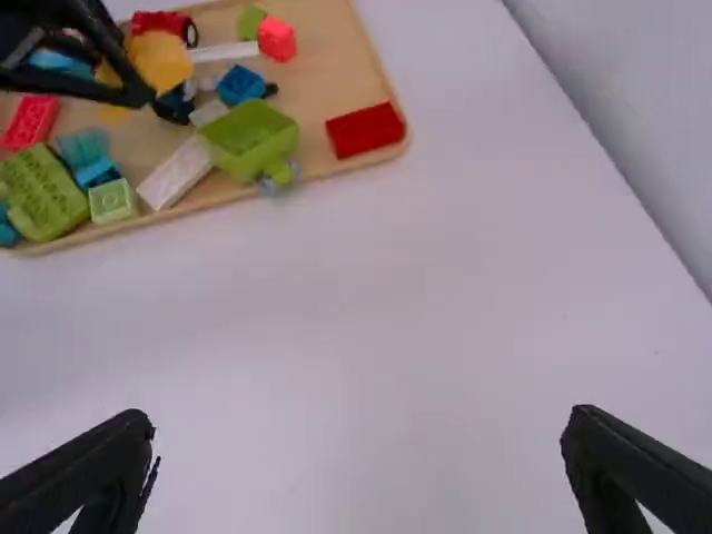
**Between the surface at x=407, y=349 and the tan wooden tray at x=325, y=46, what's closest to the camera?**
The surface at x=407, y=349.

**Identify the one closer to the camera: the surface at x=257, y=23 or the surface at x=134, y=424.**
The surface at x=134, y=424.

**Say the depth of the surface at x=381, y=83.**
Roughly 43.8 centimeters.

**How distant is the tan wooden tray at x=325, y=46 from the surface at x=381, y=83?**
Roughly 8.1 centimeters.

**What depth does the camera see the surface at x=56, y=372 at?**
Roughly 33.0 centimeters.

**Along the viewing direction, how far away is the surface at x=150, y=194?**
Roughly 37.4 centimeters.

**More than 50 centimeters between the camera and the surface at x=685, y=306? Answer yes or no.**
No.

